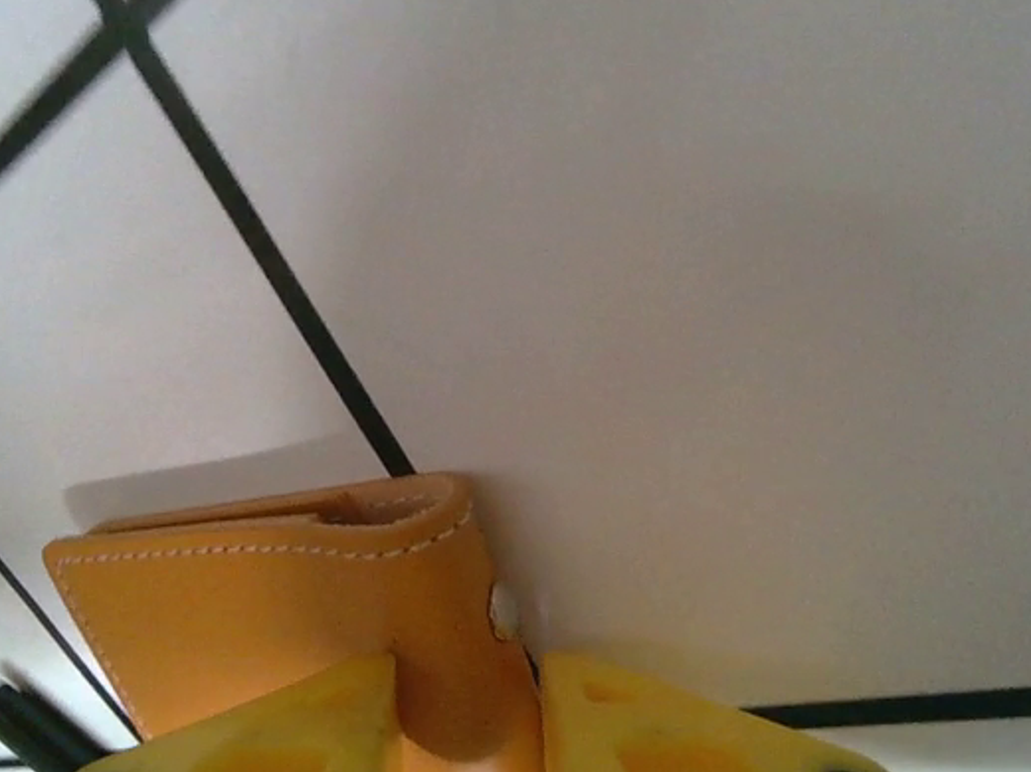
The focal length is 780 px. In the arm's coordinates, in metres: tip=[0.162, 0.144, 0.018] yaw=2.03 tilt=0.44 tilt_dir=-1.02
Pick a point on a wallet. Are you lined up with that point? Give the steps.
Wallet: at (285, 608)
Spot straight below the gripper: (469, 696)
Error right in the image ~ -0.025 m
Error up in the image ~ 0.007 m
Image right, in the arm's axes = (cos(yaw), sin(yaw)) = (cos(2.03), sin(2.03)) = (-0.443, 0.896)
Image up, in the arm's axes = (-sin(yaw), cos(yaw)) = (-0.896, -0.443)
Move = error right * image right + error up * image up = -0.025 * (-0.443, 0.896) + 0.007 * (-0.896, -0.443) = (0.005, -0.026) m
Target = tip + move = (0.162, 0.144) + (0.005, -0.026) = (0.167, 0.118) m
Length of the move = sqrt(0.005**2 + (-0.026)**2) = 0.026 m
Lined up (within 0.02 m)? 0.026 >= 0.02, so no
